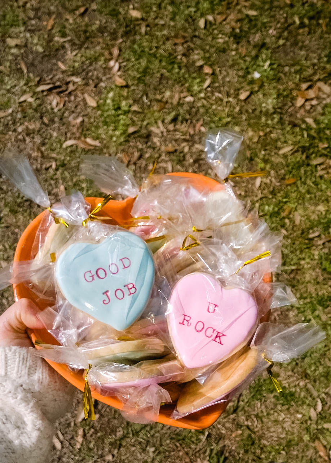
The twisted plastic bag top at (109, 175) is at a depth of 20.9 inches.
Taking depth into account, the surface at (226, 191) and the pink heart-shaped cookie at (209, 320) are 4.8 inches apart.
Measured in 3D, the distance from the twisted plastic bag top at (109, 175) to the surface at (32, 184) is 2.8 inches.
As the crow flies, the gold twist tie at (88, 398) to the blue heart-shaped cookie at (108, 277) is 3.8 inches.
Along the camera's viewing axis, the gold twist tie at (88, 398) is 18.1 inches out.
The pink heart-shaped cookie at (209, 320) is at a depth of 18.0 inches.
